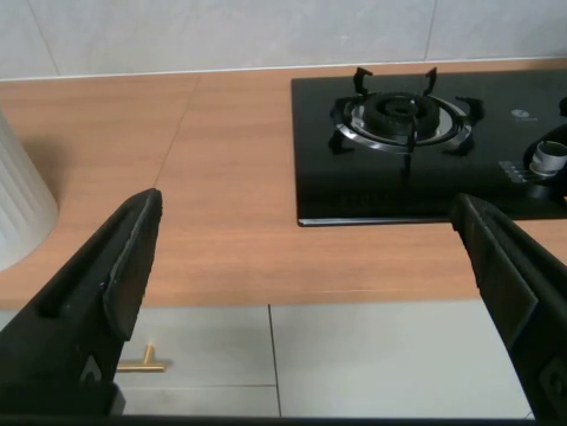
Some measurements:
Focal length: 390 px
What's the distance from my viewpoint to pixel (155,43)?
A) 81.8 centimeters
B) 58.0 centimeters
A) 81.8 centimeters
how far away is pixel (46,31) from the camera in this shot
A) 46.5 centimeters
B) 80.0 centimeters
B) 80.0 centimeters
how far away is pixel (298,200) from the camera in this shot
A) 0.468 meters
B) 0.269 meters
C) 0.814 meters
A) 0.468 meters
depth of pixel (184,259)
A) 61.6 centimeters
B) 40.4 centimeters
B) 40.4 centimeters
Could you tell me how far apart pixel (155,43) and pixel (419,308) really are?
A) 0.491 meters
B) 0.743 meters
B) 0.743 meters
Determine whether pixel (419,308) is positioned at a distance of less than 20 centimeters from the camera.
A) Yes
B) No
B) No
